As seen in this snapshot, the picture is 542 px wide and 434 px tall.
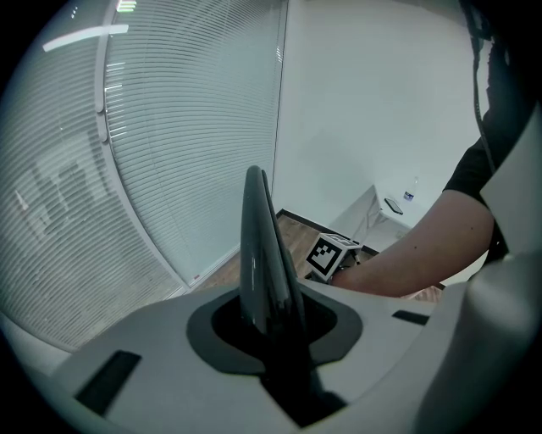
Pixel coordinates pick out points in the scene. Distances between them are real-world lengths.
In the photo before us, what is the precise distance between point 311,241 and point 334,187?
64.0 centimetres

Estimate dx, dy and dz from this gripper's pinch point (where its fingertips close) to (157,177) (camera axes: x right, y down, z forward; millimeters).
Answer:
(-525, -233, 343)

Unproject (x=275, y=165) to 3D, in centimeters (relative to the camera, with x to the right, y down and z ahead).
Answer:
(3.7, -49.8, 118.7)

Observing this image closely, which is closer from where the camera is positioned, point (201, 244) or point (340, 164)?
point (201, 244)

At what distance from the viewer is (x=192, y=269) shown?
2.715ft

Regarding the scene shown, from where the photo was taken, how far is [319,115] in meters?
0.925

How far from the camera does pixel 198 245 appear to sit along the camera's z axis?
80.5 centimetres

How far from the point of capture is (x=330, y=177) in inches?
46.24

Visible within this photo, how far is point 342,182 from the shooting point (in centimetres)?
113.3

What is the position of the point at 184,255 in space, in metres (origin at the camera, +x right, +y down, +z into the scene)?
(-0.578, 0.255, 0.728)

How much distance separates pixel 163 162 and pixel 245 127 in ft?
1.756

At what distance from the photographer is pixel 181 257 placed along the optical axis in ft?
2.345

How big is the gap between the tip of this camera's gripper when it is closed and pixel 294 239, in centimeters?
135.8

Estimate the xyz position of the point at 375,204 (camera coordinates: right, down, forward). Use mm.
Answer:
(958, -114, 988)

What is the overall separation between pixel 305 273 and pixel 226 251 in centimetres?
74.4

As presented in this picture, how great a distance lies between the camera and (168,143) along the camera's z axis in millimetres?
432

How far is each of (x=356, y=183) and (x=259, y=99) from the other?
1.078 metres

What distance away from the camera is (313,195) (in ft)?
4.531

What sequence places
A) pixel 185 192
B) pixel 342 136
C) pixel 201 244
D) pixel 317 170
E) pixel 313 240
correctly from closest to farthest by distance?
pixel 185 192 → pixel 201 244 → pixel 342 136 → pixel 317 170 → pixel 313 240

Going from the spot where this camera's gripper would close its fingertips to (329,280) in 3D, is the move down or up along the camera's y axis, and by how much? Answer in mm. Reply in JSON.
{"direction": "down", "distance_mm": 56}

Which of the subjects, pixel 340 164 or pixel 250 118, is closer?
pixel 250 118

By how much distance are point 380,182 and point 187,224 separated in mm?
1540

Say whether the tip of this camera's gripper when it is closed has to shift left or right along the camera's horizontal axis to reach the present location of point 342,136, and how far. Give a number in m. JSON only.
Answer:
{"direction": "right", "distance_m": 0.610}

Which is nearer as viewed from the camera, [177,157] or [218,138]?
[177,157]

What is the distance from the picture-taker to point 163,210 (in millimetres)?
528

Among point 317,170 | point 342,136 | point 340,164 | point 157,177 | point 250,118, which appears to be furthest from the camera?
point 317,170

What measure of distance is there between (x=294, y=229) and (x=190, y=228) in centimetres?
116.5
